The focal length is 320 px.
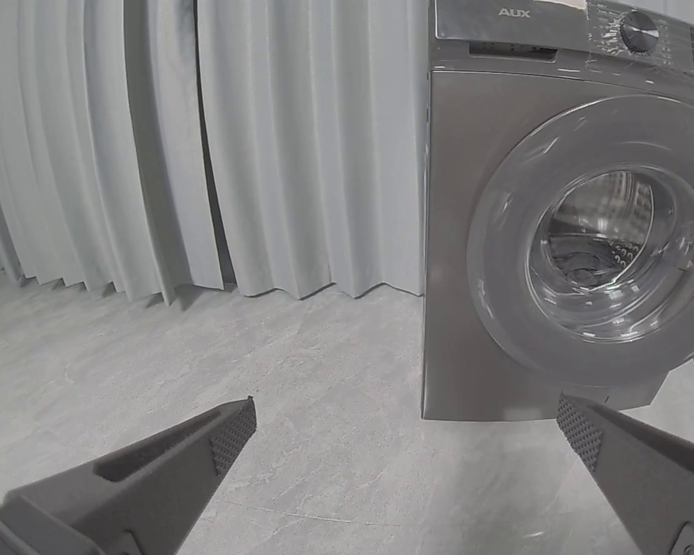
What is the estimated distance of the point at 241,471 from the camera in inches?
25.62

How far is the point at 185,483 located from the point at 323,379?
2.737 ft

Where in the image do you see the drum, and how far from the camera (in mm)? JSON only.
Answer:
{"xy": [589, 266], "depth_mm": 548}

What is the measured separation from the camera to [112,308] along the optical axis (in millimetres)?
1252

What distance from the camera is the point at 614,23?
0.26 metres

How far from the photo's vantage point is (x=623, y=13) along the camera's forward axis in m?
0.24

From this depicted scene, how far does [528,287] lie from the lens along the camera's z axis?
450mm

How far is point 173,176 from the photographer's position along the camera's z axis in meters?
1.04

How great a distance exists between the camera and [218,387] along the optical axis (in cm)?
87.3

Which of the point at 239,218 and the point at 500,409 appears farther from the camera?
the point at 239,218

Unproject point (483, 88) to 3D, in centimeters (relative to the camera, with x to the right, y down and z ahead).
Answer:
(17.4, -24.7, 35.3)

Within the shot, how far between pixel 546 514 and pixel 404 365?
512 mm

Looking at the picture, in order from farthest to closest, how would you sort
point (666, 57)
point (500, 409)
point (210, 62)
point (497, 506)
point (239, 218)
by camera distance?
1. point (239, 218)
2. point (210, 62)
3. point (500, 409)
4. point (497, 506)
5. point (666, 57)

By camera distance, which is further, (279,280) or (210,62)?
(279,280)

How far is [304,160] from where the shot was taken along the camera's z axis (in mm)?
1004

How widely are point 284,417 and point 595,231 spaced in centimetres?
80.5

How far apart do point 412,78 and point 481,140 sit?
541mm

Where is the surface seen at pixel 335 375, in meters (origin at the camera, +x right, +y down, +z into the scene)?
(-0.034, 0.268, 0.883)
